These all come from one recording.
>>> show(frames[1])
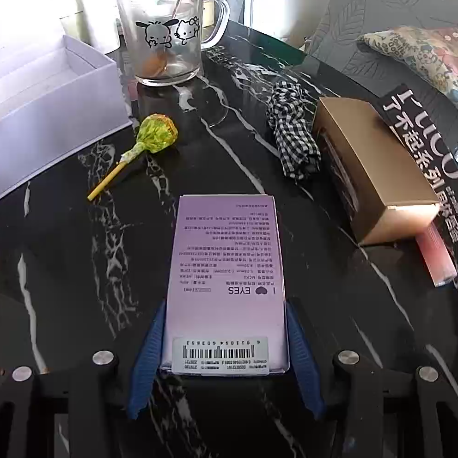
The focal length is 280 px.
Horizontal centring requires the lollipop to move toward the right.
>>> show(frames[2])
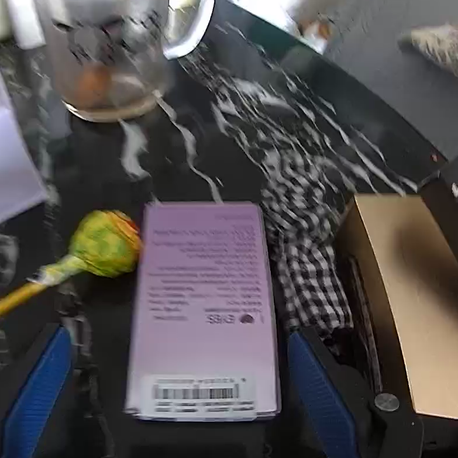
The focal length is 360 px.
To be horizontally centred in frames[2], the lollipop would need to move right.
